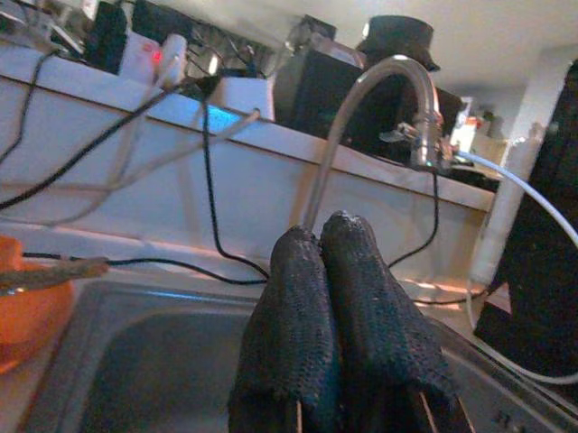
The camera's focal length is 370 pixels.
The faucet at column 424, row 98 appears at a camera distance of 35 cm.
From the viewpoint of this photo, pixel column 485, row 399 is 47 cm away.
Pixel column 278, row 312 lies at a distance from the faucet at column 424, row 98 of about 34 cm.
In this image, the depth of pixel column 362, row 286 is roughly 7 cm.
